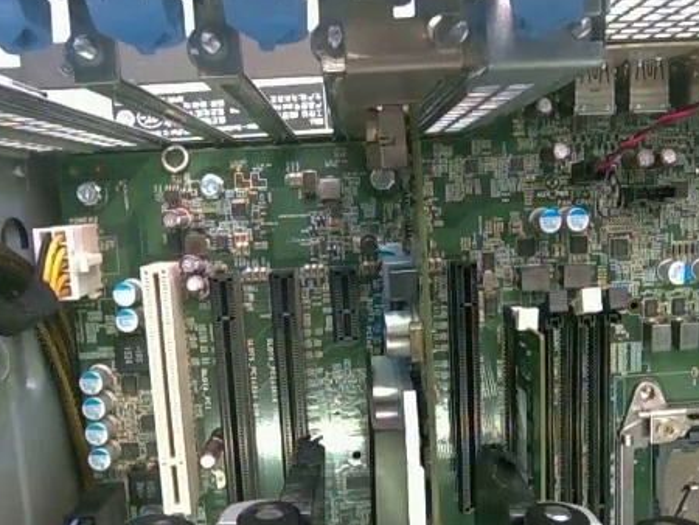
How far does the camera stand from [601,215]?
21.2 cm

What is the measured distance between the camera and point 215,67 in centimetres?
10.3

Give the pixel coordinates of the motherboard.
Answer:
(653, 204)

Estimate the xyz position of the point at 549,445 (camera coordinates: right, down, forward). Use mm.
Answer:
(72, 66, 217)

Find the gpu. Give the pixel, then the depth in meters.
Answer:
[396,490], 0.148 meters

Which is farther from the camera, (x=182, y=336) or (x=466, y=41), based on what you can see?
(x=182, y=336)

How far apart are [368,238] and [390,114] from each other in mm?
78

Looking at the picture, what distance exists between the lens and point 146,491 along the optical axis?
0.218 meters

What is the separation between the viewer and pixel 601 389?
216 millimetres

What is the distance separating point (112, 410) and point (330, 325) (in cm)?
8.2

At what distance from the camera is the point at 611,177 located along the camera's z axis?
20.9 centimetres

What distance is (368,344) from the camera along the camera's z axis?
8.51 inches

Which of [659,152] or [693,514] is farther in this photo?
[693,514]

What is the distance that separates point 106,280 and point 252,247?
0.170 ft

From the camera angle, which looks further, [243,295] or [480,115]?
[243,295]

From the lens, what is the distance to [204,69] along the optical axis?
0.103 metres

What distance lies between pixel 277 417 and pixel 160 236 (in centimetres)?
7.5

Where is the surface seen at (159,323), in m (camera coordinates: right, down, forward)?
(-0.063, 0.020, 0.205)

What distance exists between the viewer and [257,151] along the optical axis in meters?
0.210
